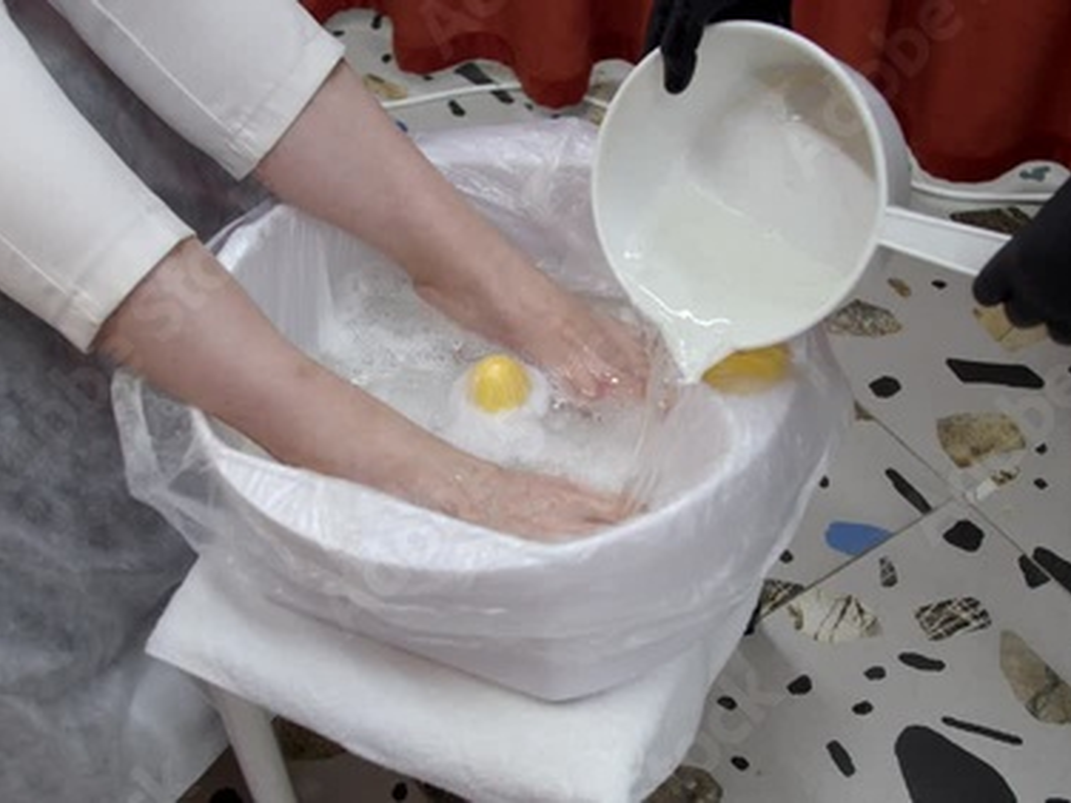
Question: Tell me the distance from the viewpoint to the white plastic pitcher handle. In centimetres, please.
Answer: 138 centimetres.

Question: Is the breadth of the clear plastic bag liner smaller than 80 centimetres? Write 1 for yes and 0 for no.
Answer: 1

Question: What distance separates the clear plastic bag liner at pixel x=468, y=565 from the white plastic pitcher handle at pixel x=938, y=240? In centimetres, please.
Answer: 38 centimetres.

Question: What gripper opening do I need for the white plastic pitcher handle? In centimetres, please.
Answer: 3 centimetres.

